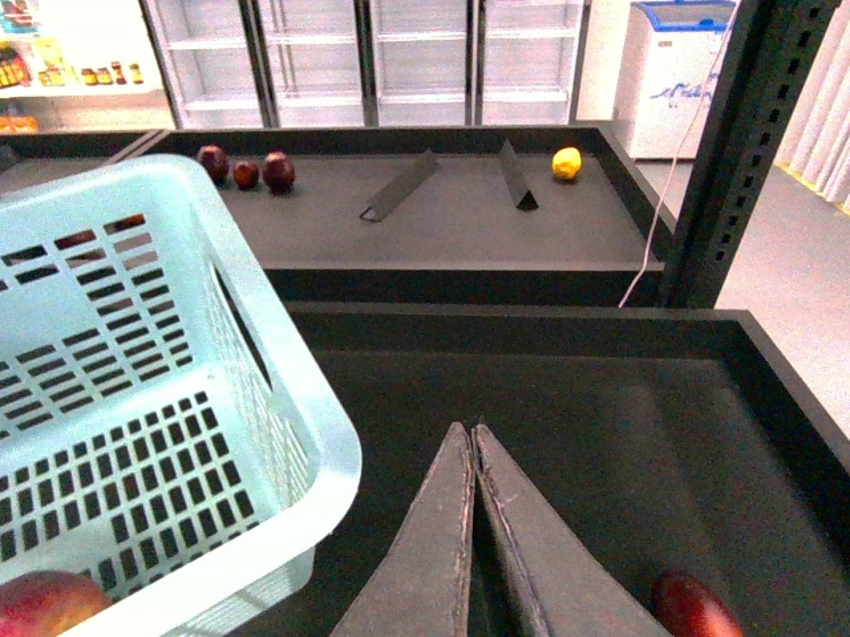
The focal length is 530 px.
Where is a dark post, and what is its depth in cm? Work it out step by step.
Position in the image: (724, 159)
Opposite edges: (704, 134), (770, 161)
Size in the image = sqrt((770 - 704)**2 + (161 - 134)**2) = 71 px
True size ~ 8.3 cm
Distance = focal length * true size / size in the image = 530 * 8.3 / 71 = 62.0 cm
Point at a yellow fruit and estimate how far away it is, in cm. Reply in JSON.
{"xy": [567, 162], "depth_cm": 124.9}
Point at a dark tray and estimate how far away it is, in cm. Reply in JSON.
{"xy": [598, 439], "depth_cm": 63.4}
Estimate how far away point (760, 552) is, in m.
0.511
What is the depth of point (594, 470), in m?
0.599
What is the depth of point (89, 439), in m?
0.421
